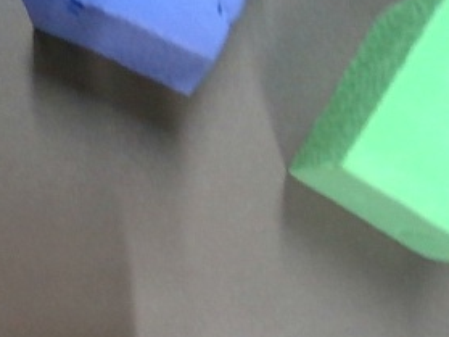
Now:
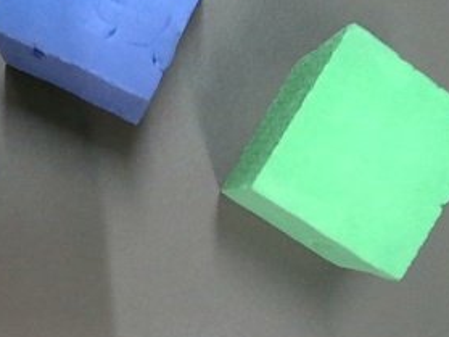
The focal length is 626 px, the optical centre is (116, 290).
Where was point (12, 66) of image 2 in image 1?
[40, 30]
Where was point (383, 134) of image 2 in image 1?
out of view
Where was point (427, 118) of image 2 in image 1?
out of view
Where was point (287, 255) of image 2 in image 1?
[366, 246]
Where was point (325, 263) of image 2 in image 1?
[412, 254]
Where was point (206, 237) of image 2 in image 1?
[271, 227]
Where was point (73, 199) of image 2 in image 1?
[114, 184]
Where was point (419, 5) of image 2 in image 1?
out of view
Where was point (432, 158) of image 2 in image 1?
out of view
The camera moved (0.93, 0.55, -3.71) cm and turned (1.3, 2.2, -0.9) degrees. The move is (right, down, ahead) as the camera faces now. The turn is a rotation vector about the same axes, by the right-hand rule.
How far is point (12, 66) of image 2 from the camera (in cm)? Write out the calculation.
Same point in image 1: (40, 30)
Lens distortion: small
Corrected for the turn = (40, 30) rotated by (-1.3, -2.2, 0.9) degrees = (20, 44)
Parallax in y = 44 - 66 = -22 px
Pixels from centre = 44 - 290 = -246 px
Depth = (focal length × move down - pixels from centre × move ahead) / parallax = (626 × 0.55 - (-246) × (-3.71)) / (-22) = (344.3 - 912.66) / (-22) = -568.36 / (-22) = 25.8 cm
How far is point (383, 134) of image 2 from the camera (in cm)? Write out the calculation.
Same point in image 1: out of view, so can't triangulate
Depth by eye ≈ 20.1 cm
